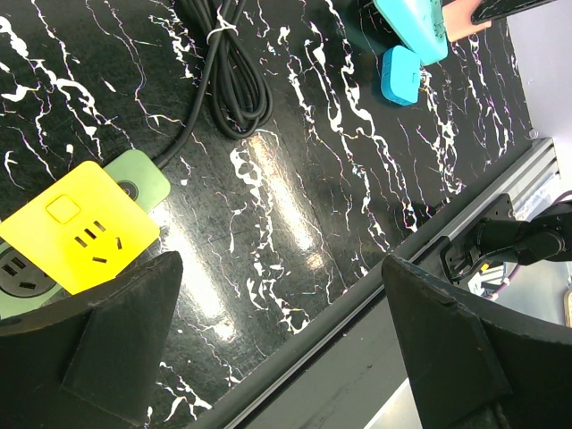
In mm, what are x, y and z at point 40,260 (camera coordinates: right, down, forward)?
(-130, 23, 182)

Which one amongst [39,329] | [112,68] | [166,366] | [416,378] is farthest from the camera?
[166,366]

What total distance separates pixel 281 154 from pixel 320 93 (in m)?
0.088

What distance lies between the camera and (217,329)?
1.077ft

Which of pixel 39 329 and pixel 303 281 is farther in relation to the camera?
pixel 303 281

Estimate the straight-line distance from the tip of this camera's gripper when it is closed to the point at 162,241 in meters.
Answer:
0.185

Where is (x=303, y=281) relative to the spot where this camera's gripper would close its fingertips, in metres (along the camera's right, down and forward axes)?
(0.019, 0.050, 0.229)

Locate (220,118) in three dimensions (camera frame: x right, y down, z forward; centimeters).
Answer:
(-6.2, -9.1, 32.0)

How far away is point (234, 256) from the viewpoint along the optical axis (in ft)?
1.104

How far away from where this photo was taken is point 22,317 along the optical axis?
7.8 centimetres

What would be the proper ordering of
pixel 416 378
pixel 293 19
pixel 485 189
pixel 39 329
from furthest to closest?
pixel 485 189, pixel 293 19, pixel 416 378, pixel 39 329

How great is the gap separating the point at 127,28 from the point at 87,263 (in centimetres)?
20.4

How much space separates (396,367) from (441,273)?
150 millimetres

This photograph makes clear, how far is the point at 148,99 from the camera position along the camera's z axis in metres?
0.294

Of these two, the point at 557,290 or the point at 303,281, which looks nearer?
the point at 303,281

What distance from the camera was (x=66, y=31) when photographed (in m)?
0.262

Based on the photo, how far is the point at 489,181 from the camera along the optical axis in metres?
0.582

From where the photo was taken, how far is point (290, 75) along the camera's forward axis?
36.6 centimetres

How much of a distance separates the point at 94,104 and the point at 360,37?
0.309m

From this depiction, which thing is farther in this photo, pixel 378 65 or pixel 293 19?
pixel 378 65

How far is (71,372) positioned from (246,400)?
1.048 ft

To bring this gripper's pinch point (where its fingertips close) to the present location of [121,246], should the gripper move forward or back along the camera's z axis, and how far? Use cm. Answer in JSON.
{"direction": "forward", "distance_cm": 5.3}

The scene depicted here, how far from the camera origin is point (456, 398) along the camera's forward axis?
0.086 meters

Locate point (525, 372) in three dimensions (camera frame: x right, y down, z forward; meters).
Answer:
(0.043, 0.028, 0.062)

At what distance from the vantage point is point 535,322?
81mm

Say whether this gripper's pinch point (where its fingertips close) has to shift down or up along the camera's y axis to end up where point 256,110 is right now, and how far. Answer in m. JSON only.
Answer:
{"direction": "up", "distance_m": 0.117}

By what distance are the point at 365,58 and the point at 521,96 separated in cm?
38.2
